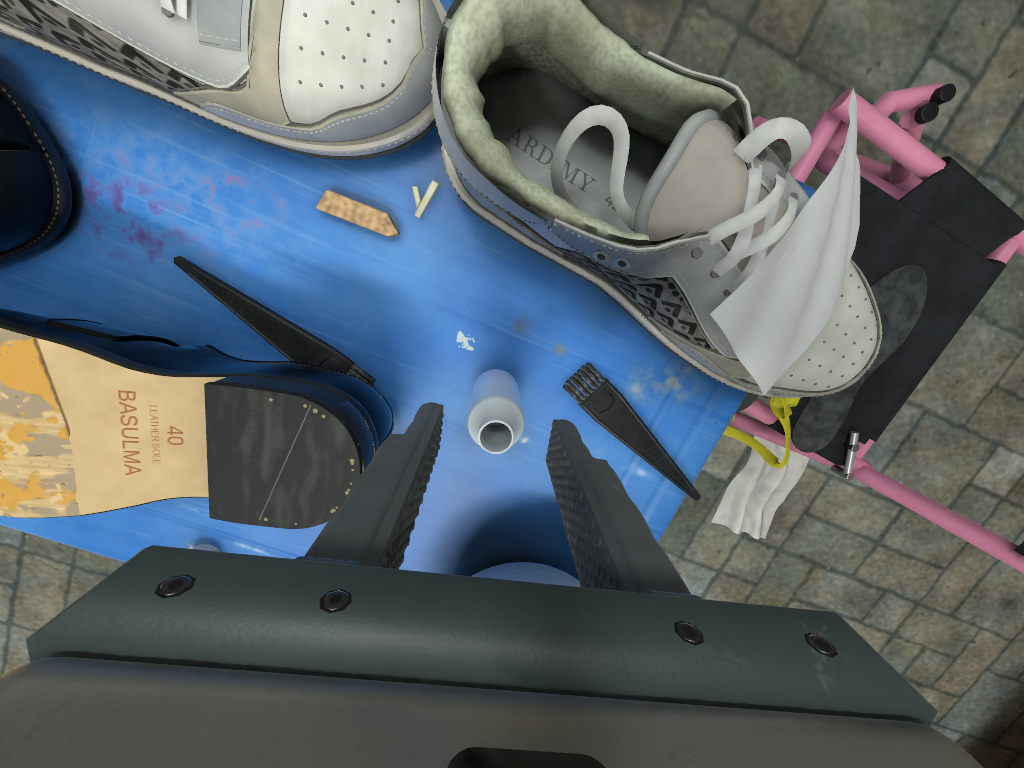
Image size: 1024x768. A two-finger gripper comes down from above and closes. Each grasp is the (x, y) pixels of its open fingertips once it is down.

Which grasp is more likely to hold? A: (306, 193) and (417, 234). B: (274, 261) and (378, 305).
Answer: A

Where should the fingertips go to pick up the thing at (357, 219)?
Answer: [[355, 245], [370, 186]]

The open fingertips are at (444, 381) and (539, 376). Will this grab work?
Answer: No

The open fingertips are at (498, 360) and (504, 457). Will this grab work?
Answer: Yes

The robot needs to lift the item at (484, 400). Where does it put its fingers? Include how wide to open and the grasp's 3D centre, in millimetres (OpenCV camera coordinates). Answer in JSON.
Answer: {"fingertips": [[448, 410], [541, 411]], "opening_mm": 52, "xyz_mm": [-10, 15, 228]}

